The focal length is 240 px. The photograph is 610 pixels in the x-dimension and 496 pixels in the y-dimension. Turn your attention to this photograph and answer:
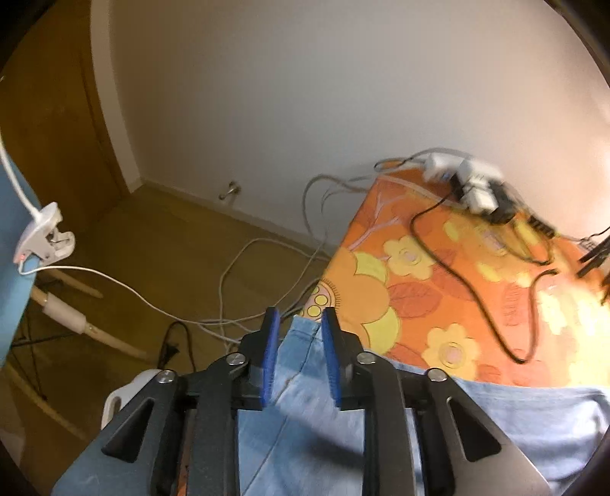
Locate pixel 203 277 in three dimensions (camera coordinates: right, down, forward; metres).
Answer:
(-0.289, 0.068, 0.655)

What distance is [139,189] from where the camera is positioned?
1.04 metres

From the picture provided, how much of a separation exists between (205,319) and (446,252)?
21.93 inches

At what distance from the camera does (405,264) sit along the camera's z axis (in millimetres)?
238

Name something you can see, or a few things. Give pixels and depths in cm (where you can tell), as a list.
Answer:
- wooden floor [153, 244]: 75.2 cm
- black cable [471, 289]
- light blue pants [301, 382]: 14.9 cm
- worktop [439, 275]: 22.5 cm

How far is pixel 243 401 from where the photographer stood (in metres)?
0.06

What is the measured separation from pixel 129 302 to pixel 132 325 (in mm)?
89

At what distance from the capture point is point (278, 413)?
133 millimetres

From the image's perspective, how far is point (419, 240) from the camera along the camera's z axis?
262 mm

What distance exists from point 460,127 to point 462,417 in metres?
0.46

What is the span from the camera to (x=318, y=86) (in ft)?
1.29

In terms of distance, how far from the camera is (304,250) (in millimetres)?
722

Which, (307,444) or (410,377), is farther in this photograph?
(307,444)

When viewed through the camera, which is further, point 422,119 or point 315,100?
point 315,100

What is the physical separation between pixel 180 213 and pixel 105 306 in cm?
48.1

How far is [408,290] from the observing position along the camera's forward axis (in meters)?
0.21

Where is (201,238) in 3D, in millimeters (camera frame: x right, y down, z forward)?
(-344, -57, 765)
